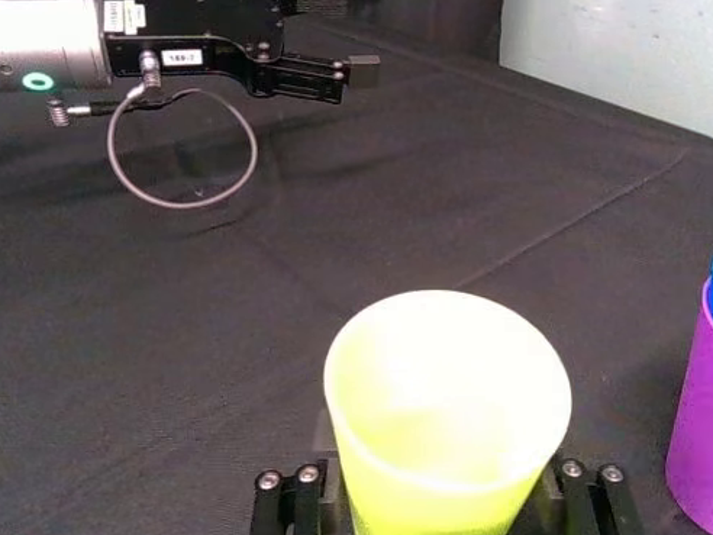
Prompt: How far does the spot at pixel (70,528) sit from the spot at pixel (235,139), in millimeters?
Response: 321 millimetres

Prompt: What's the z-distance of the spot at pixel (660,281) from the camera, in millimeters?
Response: 295 millimetres

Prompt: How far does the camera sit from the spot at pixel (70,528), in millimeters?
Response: 208 millimetres

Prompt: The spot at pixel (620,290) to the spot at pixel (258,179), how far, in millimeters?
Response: 251 millimetres

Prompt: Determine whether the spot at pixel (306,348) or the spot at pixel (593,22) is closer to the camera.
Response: The spot at pixel (306,348)

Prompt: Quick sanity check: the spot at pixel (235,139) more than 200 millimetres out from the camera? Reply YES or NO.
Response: YES

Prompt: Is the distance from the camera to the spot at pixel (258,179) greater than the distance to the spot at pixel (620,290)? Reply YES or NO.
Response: YES

